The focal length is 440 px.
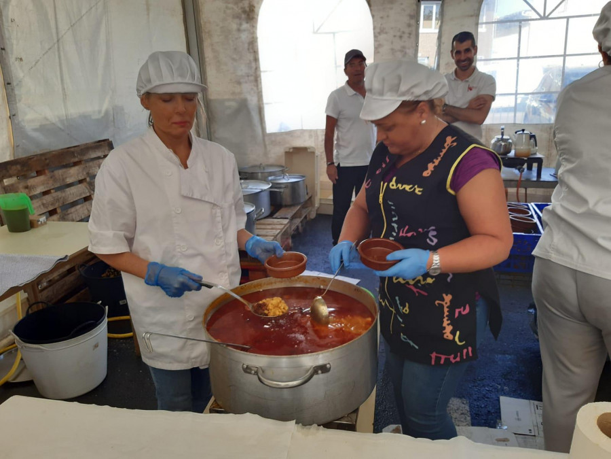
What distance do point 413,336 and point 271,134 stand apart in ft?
17.1

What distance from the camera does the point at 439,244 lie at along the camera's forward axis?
158cm

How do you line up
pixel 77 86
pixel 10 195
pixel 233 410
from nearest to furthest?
1. pixel 233 410
2. pixel 10 195
3. pixel 77 86

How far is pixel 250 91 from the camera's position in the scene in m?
6.09

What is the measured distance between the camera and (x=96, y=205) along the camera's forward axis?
1673 millimetres

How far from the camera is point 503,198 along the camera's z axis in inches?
57.5

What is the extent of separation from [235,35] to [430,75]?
501cm

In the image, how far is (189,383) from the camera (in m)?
1.90

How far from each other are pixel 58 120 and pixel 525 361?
166 inches

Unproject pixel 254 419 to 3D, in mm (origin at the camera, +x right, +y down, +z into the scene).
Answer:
(-137, 506, 1166)

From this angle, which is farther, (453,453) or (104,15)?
(104,15)

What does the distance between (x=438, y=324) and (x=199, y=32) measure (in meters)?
5.55

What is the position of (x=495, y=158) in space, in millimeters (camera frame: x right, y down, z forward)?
(656, -246, 1503)

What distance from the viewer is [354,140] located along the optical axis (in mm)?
4879

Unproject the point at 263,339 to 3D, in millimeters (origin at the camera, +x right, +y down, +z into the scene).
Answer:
(-145, 375, 1489)

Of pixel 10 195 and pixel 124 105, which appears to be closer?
pixel 10 195

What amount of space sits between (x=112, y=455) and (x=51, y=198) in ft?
10.3

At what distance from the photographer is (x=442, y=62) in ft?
19.2

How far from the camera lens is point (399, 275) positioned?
4.93ft

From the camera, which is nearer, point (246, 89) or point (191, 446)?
point (191, 446)

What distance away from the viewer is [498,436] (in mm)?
2371

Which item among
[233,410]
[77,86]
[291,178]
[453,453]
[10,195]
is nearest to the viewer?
[453,453]

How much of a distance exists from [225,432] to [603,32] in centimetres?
195
